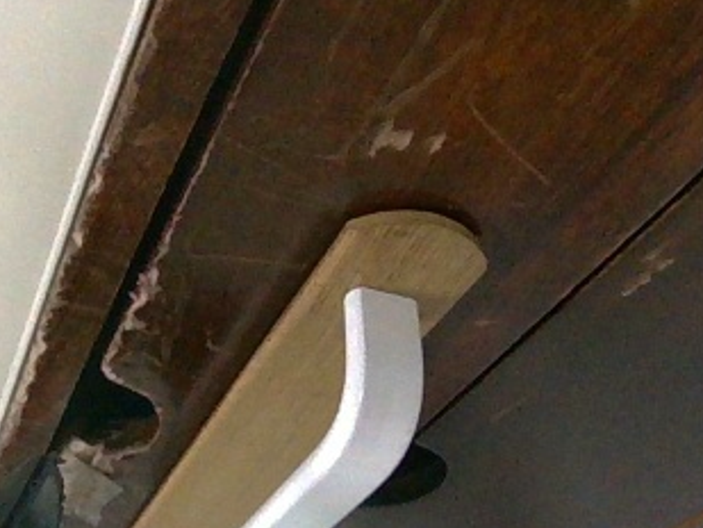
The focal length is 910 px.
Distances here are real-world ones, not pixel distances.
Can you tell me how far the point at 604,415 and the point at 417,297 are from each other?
2.99 inches

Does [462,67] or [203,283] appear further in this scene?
[203,283]

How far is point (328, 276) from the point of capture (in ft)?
0.56

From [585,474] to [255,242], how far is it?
5.28 inches

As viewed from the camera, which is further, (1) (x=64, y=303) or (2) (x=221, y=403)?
(2) (x=221, y=403)

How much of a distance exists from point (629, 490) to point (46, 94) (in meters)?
0.20

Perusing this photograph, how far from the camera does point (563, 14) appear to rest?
0.431 ft

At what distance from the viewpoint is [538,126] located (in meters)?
0.15

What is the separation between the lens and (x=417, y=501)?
26.0cm

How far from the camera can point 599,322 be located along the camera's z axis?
0.19m

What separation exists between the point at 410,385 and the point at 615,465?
106mm

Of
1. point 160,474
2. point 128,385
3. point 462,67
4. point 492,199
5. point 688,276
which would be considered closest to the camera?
point 462,67

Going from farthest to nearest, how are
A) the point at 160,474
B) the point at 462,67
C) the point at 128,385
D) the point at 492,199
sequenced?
the point at 160,474 → the point at 128,385 → the point at 492,199 → the point at 462,67

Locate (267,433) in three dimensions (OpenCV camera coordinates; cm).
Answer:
(-2.0, 4.0, 21.6)

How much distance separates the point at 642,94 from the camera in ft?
0.47

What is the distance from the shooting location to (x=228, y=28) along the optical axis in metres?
0.13

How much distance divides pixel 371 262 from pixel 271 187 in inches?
0.97

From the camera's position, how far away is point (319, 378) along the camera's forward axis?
197mm

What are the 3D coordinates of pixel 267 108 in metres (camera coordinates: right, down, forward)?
(-0.013, -0.025, 0.143)

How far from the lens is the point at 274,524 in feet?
0.61

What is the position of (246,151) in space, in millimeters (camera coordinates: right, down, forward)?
(-17, -19, 149)

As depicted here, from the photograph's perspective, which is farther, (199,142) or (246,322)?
(246,322)

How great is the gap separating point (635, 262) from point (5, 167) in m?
0.12
